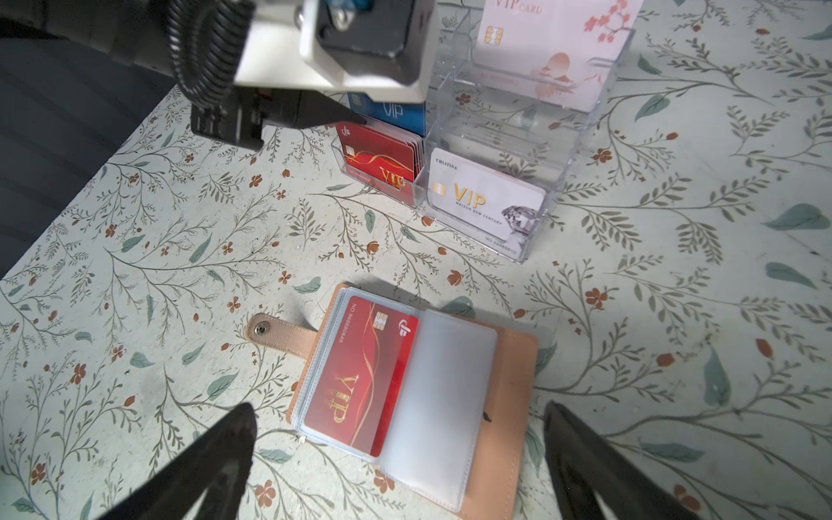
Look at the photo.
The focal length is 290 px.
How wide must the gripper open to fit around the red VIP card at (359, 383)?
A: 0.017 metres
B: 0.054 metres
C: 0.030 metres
B
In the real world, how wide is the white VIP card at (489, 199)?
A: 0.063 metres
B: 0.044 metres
B
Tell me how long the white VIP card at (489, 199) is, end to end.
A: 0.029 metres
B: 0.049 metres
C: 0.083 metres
C
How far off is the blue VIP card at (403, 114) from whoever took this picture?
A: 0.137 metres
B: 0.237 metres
B
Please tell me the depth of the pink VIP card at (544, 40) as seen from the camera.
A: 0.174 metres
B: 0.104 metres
A
